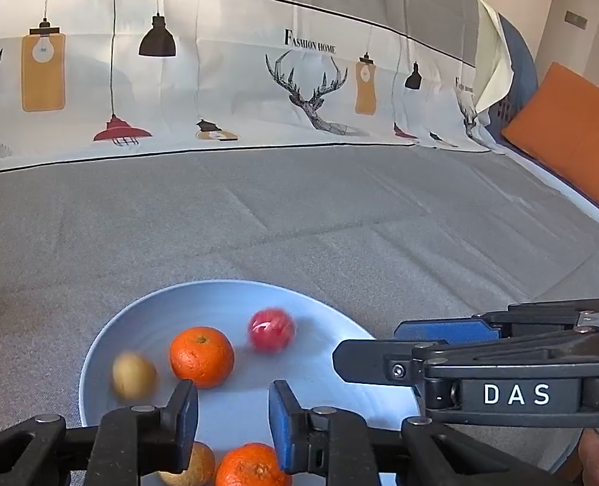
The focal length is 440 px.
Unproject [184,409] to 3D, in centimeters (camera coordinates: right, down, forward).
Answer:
(-3.0, 4.4, 10.6)

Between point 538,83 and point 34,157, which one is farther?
point 538,83

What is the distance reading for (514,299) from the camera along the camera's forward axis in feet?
1.494

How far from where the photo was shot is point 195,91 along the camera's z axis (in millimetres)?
624

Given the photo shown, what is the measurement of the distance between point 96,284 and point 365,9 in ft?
2.507

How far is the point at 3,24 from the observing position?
1.357 feet

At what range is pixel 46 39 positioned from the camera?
45.9 cm

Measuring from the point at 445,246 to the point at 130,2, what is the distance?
0.529 m

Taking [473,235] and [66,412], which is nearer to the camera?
[66,412]

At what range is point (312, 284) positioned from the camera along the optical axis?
0.377 metres

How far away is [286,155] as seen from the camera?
61.5 cm

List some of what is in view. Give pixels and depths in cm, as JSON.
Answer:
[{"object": "grey-covered sofa seat", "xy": [248, 222], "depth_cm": 43.3}, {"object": "round pale-blue plate", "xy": [306, 304], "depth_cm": 31.0}]

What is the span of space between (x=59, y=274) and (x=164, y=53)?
41.0cm

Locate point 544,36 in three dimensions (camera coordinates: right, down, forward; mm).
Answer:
(1242, -1034, 1749)

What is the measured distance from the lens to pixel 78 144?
0.486 m

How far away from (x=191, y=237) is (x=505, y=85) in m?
1.205

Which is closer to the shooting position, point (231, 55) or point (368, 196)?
point (368, 196)

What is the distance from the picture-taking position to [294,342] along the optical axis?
299 mm
